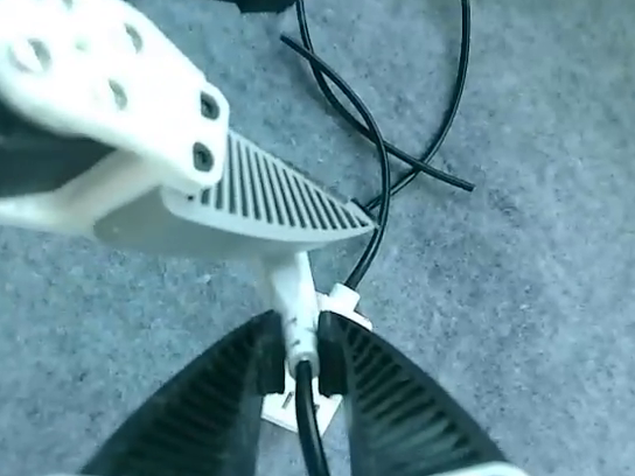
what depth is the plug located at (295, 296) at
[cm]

12.7

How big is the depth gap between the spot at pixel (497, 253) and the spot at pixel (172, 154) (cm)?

14.0

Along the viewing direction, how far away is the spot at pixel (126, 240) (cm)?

10.2

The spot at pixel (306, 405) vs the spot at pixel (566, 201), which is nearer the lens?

spot at pixel (306, 405)

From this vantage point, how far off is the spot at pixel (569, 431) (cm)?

21.7

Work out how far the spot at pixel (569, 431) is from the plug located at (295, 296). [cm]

15.6

